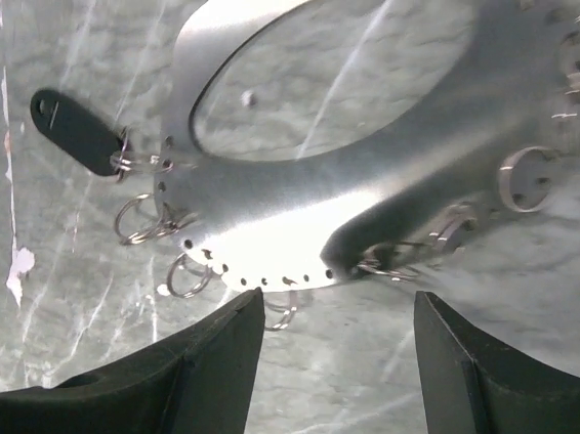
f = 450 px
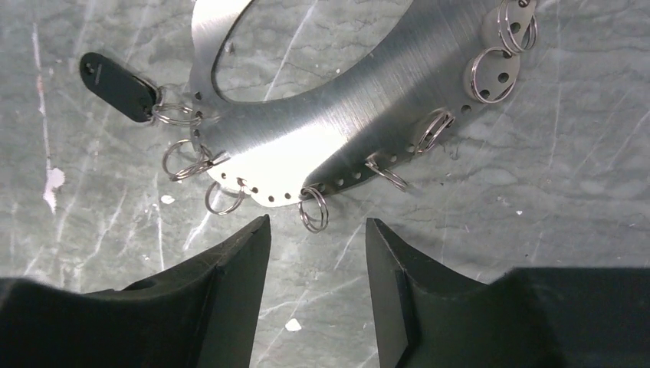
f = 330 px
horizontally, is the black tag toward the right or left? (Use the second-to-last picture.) left
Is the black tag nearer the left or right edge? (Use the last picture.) left
